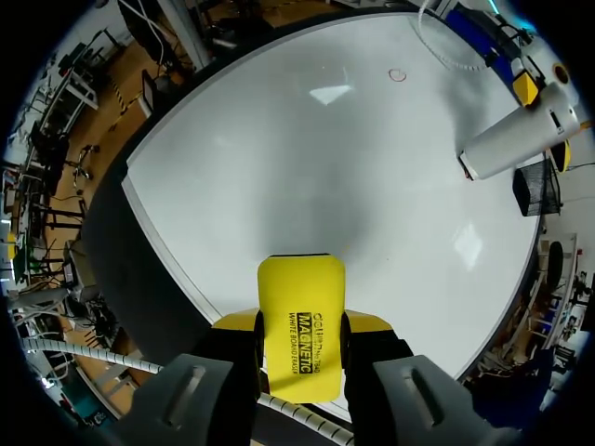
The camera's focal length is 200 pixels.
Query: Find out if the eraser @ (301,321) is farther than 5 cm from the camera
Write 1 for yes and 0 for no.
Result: 1
